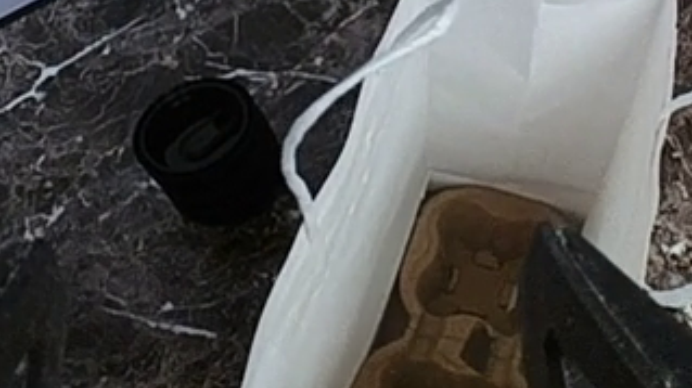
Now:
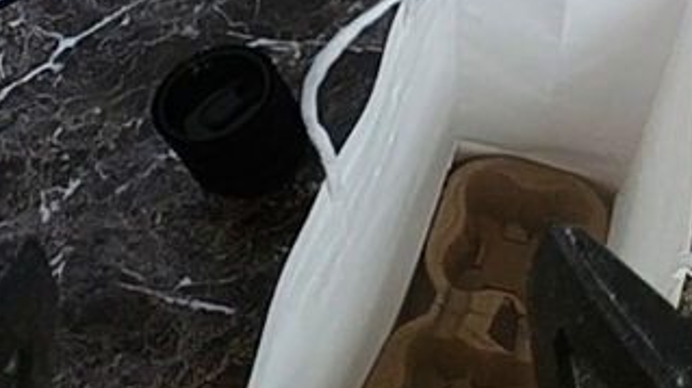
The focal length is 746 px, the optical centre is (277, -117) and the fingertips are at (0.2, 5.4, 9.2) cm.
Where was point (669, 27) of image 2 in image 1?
[631, 71]
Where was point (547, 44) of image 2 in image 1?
[515, 84]
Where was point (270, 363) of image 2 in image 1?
out of view
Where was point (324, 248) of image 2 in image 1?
[302, 283]
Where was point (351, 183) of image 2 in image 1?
[327, 223]
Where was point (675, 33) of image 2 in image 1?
[637, 79]
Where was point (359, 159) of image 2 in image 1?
[334, 200]
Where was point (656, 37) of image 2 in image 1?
[619, 80]
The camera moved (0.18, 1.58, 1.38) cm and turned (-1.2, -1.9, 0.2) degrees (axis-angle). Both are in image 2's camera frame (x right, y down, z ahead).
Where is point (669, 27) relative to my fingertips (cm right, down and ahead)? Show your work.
Match in image 1: (631, 71)
Lens distortion: too large to triangulate
Depth by eye ~ 29.4 cm
Right of the camera ~ 17.3 cm
Down from the camera ~ 6.3 cm
Offset = (right, down, depth) - fingertips = (17.3, 6.3, 29.4) - (0.2, 5.4, 9.2) = (17.1, 0.9, 20.2) cm
Would the fingertips close on that exact spot? no
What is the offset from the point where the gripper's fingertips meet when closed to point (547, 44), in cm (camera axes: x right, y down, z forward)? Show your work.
Match in image 1: (515, 84)
Lens distortion: too large to triangulate
Depth by eye ~ 32.1 cm
Right of the camera ~ 12.4 cm
Down from the camera ~ 7.4 cm
Offset = (right, down, depth) - fingertips = (12.4, 7.4, 32.1) - (0.2, 5.4, 9.2) = (12.2, 2.0, 22.9) cm
Would the fingertips close on that exact spot? no
